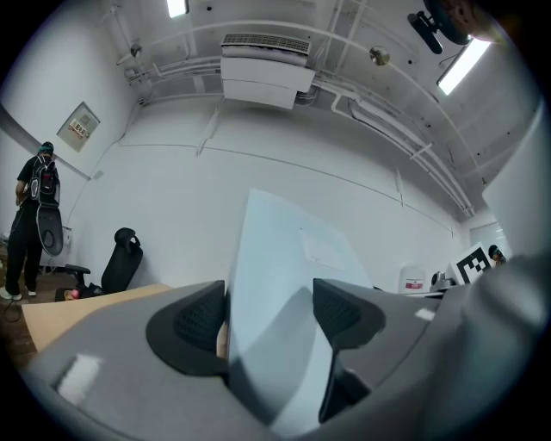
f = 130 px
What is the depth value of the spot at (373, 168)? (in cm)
144 centimetres.
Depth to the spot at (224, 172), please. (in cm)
112 centimetres.
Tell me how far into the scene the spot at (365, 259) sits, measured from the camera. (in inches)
43 inches.
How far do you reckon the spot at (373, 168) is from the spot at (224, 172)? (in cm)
185 centimetres.
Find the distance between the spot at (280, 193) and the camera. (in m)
1.14 metres.
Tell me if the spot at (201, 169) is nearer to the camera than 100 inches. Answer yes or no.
Yes.
